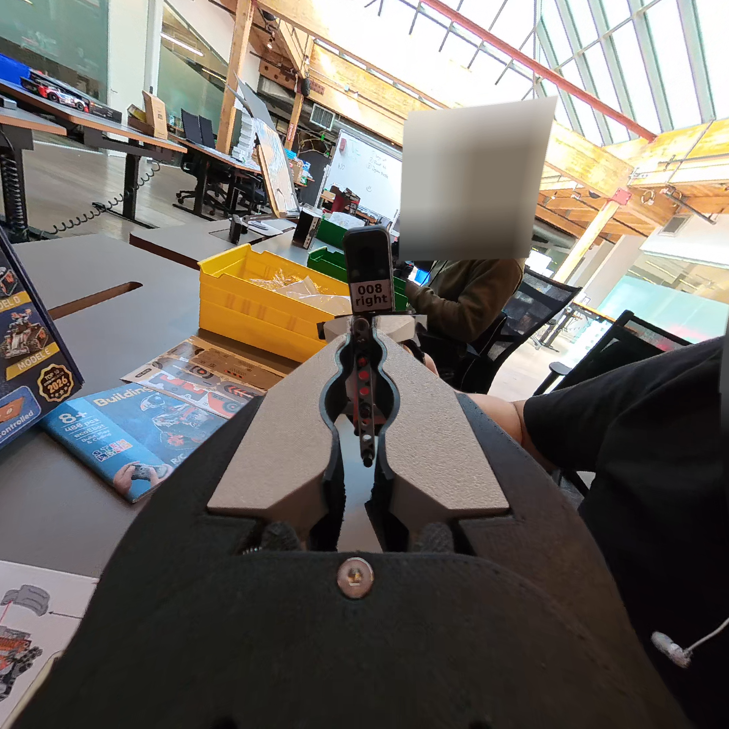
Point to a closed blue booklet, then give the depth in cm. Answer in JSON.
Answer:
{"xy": [134, 429], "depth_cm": 28.4}

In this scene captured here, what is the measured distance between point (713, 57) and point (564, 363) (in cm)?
436.8

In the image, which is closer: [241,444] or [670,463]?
[241,444]

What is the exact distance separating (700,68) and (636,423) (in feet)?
23.317

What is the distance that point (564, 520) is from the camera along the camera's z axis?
62mm

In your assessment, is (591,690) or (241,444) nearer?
(591,690)

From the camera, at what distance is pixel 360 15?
4686 millimetres

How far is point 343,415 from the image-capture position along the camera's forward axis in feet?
1.425

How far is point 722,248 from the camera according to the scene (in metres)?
4.238

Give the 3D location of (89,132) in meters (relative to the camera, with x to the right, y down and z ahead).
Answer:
(-1.583, -1.338, 1.763)

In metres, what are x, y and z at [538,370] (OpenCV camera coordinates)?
(2.296, 0.078, 4.035)

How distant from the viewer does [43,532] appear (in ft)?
0.659

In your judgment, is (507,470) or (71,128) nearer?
(507,470)

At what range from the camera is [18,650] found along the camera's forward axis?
0.516ft

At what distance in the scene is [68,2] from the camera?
11.921 feet

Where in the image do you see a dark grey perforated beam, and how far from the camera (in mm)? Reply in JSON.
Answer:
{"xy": [363, 388], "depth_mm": 140}

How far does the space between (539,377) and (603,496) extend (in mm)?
3933

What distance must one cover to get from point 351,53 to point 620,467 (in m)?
6.774

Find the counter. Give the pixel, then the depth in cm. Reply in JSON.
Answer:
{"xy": [98, 339], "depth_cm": 37.0}

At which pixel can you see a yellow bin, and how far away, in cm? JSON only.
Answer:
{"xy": [252, 300], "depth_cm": 44.5}

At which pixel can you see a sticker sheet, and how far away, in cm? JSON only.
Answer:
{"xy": [213, 374], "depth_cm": 39.3}

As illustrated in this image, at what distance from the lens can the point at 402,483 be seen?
0.227 feet
